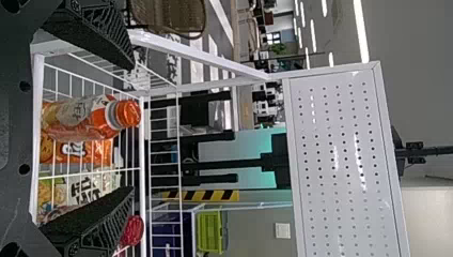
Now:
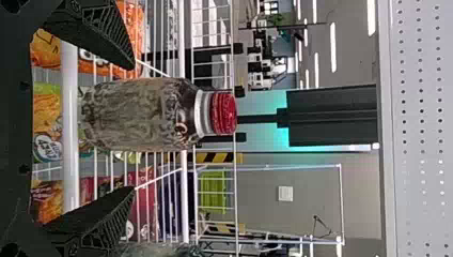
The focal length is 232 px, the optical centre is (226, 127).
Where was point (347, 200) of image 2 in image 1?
hidden
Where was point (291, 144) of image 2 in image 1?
[278, 185]
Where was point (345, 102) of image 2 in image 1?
hidden
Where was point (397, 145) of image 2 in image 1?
[306, 222]
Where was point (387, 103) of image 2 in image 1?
[296, 187]
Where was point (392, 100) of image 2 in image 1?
[300, 185]
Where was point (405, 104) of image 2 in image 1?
[310, 188]
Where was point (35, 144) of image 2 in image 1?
hidden
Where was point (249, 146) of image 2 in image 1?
[245, 183]
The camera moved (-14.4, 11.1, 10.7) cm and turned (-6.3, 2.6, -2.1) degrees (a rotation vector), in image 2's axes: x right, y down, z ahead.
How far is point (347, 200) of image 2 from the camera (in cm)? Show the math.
Same point in image 1: hidden, so can't triangulate
Estimated depth: about 188.2 cm
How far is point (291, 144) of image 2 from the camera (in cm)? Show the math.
Same point in image 1: (278, 185)
Lens distortion: small
Corrected for the turn = (278, 185) rotated by (6.3, -2.6, 2.1) degrees = (264, 160)
Shift in x = 264 - 291 = -27 px
Pixels from centre = 264 - 226 = 38 px
Depth = (focal length * move right - pixels from centre * move ahead) / shift = (232 * (-14.4) - 38 * 10.7) / (-27) = (-3340.8 - 406.6) / (-27) = -3747.4 / (-27) = 138.8 cm
